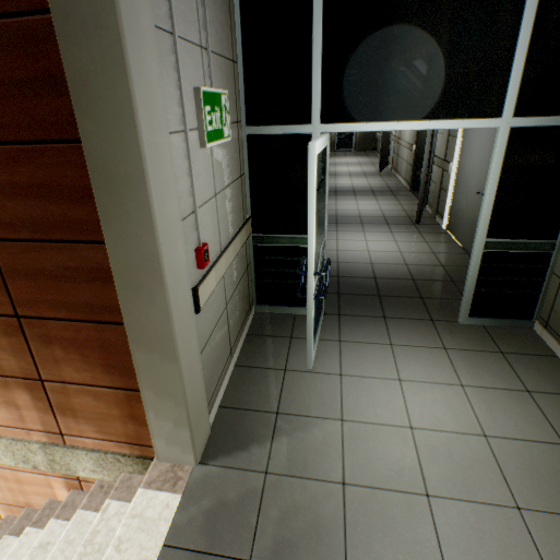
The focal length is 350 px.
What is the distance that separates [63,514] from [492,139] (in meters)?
6.15

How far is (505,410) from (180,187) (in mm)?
2907

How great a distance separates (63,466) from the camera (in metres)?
2.67

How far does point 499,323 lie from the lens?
3.82 meters

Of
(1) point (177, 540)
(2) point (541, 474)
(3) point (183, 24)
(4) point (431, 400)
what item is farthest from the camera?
(4) point (431, 400)

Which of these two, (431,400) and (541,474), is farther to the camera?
(431,400)

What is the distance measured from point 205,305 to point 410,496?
69.9 inches

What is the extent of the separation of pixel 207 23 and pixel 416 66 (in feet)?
5.81

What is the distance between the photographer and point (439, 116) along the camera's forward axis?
9.95 feet

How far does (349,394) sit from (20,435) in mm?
2571

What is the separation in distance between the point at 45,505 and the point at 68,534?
2.40 ft

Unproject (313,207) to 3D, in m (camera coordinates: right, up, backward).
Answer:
(0.25, 0.54, -2.58)

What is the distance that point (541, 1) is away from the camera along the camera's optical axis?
260 cm

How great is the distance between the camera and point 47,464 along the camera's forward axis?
2.69 m

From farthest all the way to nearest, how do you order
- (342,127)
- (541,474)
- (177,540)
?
(342,127) > (541,474) > (177,540)

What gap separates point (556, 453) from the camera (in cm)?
251

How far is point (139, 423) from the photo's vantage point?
2.36 m

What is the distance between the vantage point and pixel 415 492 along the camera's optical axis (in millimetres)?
2271

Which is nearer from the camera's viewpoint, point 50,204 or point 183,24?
point 50,204

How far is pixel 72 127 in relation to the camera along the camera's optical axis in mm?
1524

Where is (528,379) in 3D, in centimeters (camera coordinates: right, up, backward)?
(212, -84, -313)

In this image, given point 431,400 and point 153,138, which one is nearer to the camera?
point 153,138

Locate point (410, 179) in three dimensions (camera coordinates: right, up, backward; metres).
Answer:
(3.50, 2.72, -9.40)
